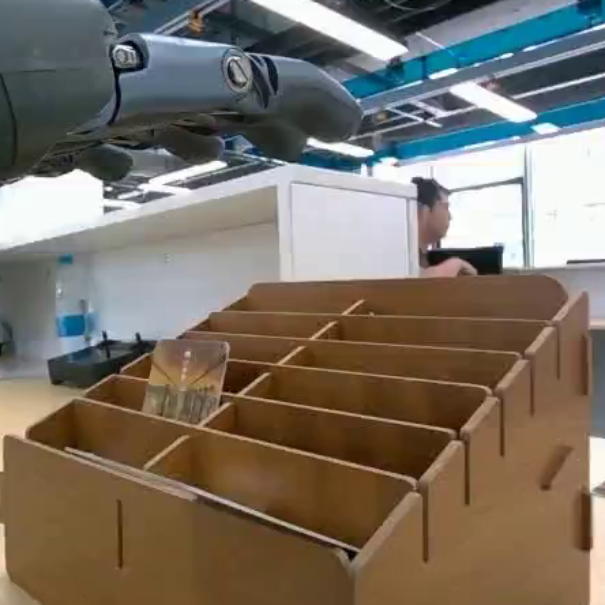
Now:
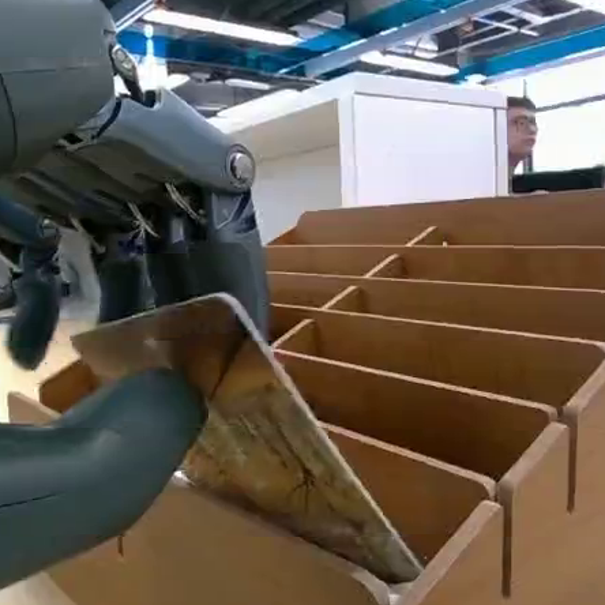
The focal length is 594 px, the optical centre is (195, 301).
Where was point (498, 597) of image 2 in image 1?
[420, 562]
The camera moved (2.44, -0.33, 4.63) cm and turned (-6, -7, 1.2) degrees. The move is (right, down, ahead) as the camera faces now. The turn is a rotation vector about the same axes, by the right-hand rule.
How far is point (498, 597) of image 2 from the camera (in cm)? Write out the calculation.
In image 1: (420, 562)
Lens distortion: small
Without the rotation = (420, 562) rotated by (6, 7, -1.2) degrees = (501, 497)
Shift in y = 497 - 597 = -100 px
Pixels from centre = 497 - 301 = 196 px
Depth = (focal length * move down - pixels from centre * move ahead) / shift = (594 * (-0.33) - 196 * 4.63) / (-100) = (-196.02 - 907.48) / (-100) = -1103.5 / (-100) = 11.0 cm
